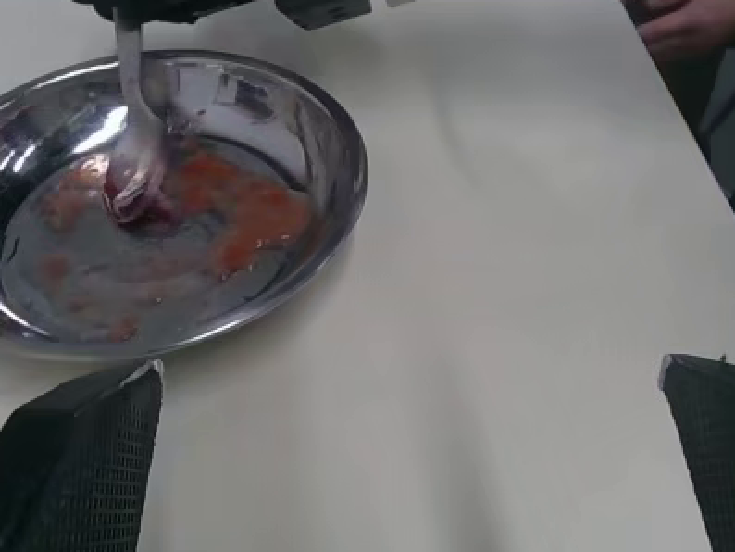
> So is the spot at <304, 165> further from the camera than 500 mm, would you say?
No.
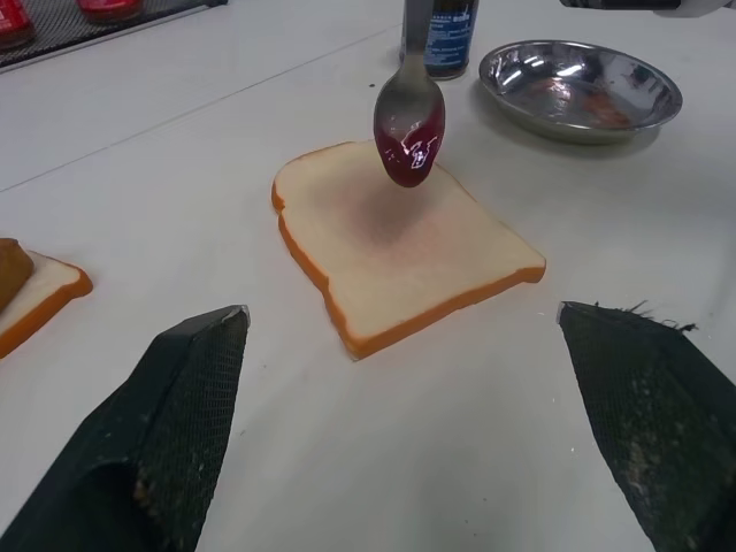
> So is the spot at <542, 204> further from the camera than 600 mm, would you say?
No.
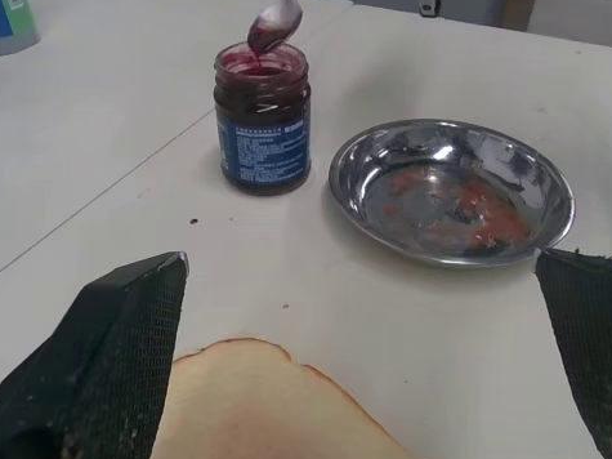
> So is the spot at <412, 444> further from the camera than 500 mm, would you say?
No.
